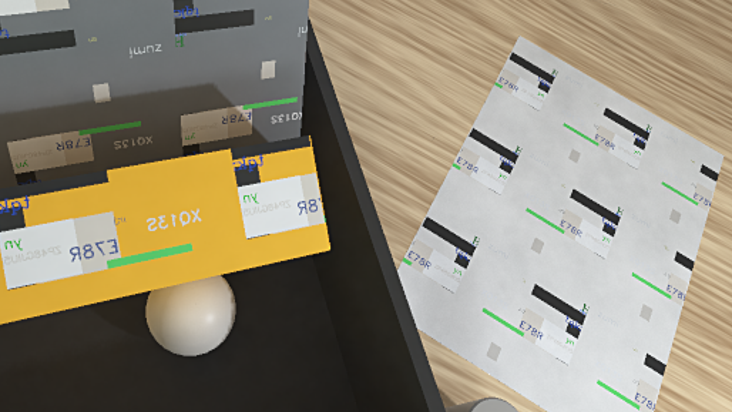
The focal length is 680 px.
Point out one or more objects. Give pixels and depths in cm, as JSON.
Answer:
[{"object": "ball", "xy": [191, 315], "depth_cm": 40.4}]

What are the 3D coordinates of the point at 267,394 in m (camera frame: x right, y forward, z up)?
(-0.066, 0.455, -0.124)

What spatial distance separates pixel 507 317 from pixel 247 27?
0.996 ft

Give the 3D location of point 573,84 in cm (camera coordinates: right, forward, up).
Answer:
(18.6, 63.6, 11.0)

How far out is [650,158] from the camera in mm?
628

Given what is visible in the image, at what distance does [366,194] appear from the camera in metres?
0.398

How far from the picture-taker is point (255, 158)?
1.070 feet

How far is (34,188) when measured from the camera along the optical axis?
287mm

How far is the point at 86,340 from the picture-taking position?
432 millimetres

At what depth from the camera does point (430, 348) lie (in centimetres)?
50.4

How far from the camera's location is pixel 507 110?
0.604 metres

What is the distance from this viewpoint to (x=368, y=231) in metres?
0.390
